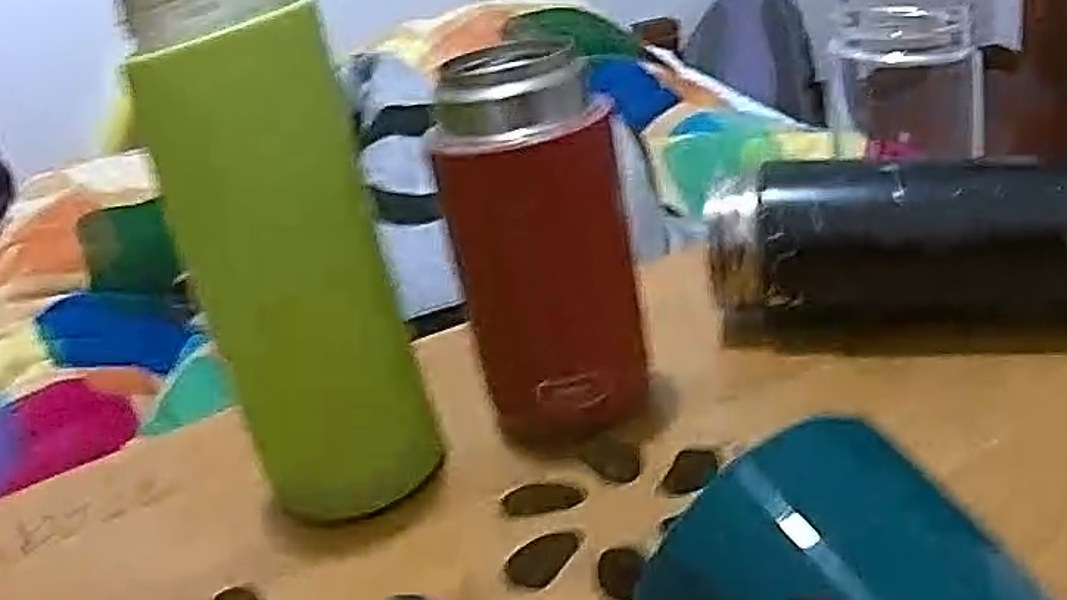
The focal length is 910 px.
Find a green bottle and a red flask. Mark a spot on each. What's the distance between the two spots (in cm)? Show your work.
Green bottle: at (239, 105), depth ≈ 22.3 cm
Red flask: at (526, 171), depth ≈ 26.1 cm
Difference across the image ≈ 7.7 cm
Depth difference = 26.1 - 22.3 = 3.8 cm
Distance = √(difference across the image² + depth difference²) = √(7.7² + 3.8²) = 8.6 cm
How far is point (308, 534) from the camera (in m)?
0.292
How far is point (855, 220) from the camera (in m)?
0.315
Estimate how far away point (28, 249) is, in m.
0.710
